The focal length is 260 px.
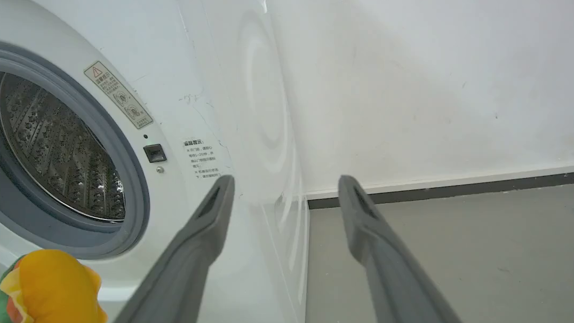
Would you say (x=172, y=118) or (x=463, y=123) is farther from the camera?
(x=463, y=123)

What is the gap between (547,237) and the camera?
63.6 centimetres

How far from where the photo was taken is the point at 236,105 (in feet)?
1.062

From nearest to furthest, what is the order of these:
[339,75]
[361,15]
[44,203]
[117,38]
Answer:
[117,38] → [44,203] → [361,15] → [339,75]

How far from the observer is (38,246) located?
0.431m

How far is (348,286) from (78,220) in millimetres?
609

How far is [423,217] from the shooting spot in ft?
2.595

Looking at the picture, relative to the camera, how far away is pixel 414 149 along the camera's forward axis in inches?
31.12

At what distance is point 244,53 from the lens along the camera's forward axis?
15.22 inches

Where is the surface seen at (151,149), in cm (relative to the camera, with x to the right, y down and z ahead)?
(-16.2, -1.5, 30.8)

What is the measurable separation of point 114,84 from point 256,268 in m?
0.282

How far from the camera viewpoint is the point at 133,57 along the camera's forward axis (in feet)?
0.797

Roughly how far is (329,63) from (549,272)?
708 mm

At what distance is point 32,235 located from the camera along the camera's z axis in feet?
1.380

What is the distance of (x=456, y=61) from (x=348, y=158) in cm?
37.7

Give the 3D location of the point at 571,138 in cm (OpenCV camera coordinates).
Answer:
(80.9, -6.8, 72.6)

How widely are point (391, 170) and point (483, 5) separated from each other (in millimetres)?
472

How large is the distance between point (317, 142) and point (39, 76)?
2.143 feet

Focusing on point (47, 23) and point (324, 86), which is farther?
point (324, 86)

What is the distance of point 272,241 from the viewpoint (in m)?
0.397

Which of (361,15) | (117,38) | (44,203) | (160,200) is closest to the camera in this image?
(117,38)

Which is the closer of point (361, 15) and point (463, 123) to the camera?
point (361, 15)

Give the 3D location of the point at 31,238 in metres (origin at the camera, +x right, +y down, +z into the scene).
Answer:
(-0.443, 0.133, 0.423)
